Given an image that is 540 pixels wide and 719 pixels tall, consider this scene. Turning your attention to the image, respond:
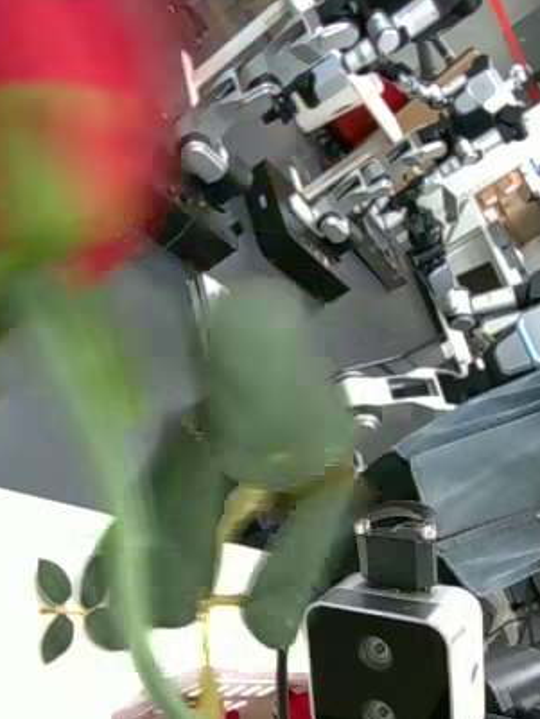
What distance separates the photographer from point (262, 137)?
4.47 metres

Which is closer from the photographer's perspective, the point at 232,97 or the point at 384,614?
the point at 384,614

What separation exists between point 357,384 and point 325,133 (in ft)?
13.91

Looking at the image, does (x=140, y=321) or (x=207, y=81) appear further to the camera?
(x=207, y=81)

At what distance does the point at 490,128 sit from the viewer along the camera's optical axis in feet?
11.79

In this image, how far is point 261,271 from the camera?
12.024 feet

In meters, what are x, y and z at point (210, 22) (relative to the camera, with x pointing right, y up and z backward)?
(-0.365, 2.131, -4.772)

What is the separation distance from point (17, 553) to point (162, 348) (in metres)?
1.79

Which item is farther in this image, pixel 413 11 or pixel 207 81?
pixel 207 81

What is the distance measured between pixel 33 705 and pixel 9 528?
6.12 inches

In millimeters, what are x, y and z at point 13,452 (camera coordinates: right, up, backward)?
(-604, -224, -1690)

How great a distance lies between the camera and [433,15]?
2.36 m

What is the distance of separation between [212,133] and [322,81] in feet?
1.72

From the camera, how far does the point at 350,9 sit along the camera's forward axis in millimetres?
2554

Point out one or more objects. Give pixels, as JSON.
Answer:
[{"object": "rose stem", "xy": [117, 587]}]

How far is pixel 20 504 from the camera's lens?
0.65m

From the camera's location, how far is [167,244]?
2.83 meters

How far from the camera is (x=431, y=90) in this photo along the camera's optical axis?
3.76m
